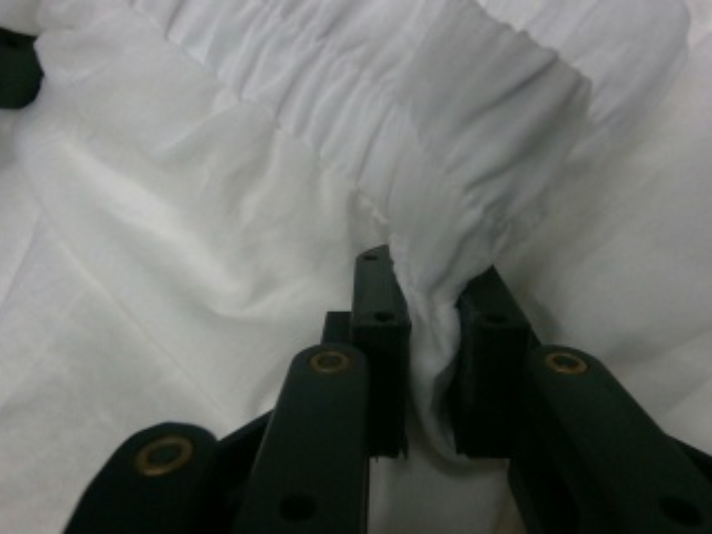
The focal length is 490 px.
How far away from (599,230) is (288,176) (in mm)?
80

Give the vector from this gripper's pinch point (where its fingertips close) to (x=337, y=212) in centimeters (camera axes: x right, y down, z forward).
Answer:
(-1.7, -2.0, 1.1)

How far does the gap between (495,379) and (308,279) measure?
0.058 metres

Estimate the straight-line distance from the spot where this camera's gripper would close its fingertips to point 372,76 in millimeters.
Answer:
58

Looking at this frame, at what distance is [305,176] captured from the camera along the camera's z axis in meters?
0.132

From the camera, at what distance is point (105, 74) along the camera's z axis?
15.2 cm

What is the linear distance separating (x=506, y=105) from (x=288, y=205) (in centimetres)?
6.5

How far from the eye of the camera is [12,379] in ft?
0.404

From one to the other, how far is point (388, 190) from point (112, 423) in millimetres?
84

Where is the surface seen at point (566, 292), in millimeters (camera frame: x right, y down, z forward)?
(46, 6, 104)

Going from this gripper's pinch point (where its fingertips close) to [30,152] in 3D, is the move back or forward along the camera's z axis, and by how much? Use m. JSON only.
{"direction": "forward", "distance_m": 0.044}

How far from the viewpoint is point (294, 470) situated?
0.052m

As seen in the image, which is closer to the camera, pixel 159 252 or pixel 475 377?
pixel 475 377

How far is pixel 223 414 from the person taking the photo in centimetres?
10.9

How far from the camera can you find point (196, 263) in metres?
0.127

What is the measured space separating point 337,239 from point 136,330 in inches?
2.24

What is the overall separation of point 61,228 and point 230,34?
7.7cm

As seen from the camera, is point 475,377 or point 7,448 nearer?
point 475,377

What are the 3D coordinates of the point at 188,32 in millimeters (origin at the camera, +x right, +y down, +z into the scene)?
(-53, -74, 154)

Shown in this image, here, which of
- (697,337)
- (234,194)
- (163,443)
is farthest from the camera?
(234,194)

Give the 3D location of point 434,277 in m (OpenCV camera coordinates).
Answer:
(0.014, 0.002, 0.087)

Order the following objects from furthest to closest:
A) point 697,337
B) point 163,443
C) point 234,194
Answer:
point 234,194, point 697,337, point 163,443

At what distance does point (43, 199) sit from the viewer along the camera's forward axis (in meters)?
0.151

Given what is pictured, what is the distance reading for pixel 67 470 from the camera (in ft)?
0.363

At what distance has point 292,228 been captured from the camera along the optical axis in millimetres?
127

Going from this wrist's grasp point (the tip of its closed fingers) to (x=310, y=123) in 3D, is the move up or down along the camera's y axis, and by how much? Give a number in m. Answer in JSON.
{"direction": "up", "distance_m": 0.046}

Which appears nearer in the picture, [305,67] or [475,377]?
[475,377]
